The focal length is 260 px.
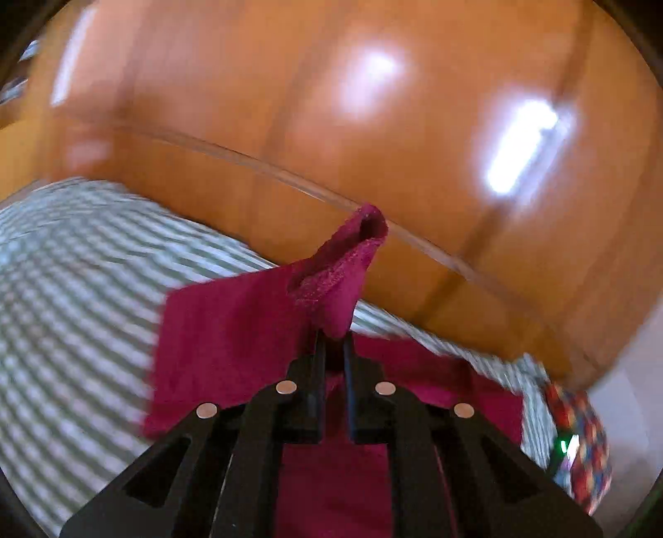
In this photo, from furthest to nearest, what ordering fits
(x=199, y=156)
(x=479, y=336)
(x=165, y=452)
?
(x=479, y=336), (x=199, y=156), (x=165, y=452)

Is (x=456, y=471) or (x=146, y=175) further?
(x=146, y=175)

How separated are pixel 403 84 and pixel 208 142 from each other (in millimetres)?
318

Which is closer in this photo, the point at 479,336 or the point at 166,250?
the point at 166,250

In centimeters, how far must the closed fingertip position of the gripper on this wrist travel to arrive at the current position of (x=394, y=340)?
24.0

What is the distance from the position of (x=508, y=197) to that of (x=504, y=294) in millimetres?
211

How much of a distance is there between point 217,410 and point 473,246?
455mm

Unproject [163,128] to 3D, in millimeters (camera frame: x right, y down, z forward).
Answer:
(-300, -266, 326)

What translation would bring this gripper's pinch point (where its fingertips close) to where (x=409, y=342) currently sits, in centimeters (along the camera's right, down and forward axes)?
(11.9, 6.4, 23.4)

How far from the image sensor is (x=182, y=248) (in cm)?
33.1

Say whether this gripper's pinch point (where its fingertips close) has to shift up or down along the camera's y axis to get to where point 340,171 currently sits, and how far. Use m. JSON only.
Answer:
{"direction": "up", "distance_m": 0.194}

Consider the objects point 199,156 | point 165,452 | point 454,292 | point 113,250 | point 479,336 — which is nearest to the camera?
point 165,452

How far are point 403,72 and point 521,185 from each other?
0.269 meters

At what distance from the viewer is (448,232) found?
398 millimetres

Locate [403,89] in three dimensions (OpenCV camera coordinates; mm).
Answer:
(104, -270, 282)

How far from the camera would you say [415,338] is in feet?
1.366

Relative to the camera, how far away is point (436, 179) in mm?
352

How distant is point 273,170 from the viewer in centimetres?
37.0

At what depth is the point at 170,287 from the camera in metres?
0.279

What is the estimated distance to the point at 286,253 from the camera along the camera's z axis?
443mm

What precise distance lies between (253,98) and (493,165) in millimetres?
391

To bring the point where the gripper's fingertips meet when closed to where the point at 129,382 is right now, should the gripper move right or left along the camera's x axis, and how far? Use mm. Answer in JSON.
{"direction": "left", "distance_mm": 195}

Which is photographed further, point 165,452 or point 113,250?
point 113,250

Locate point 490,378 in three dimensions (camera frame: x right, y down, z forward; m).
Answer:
(0.322, 0.203, 0.412)

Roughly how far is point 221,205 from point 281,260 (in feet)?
0.486

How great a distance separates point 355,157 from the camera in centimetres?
34.9

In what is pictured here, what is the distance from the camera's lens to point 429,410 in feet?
0.229
